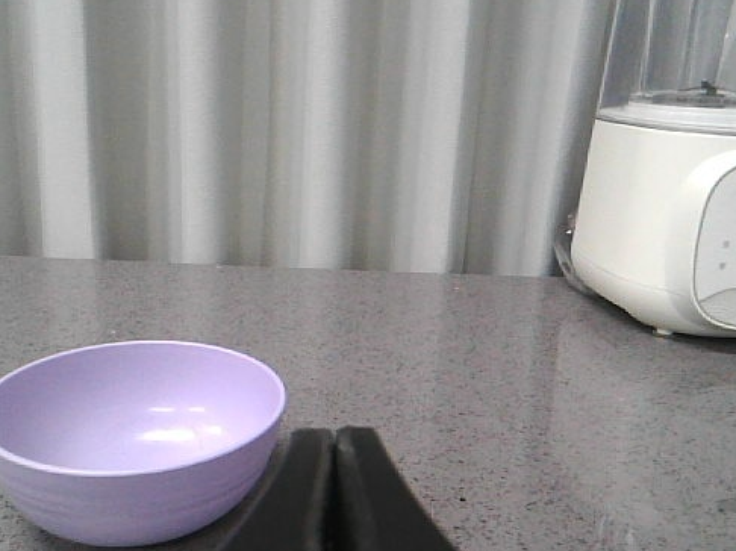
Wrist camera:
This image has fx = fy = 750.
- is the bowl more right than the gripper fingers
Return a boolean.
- False
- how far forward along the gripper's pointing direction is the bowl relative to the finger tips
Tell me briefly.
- About 9.1 inches.
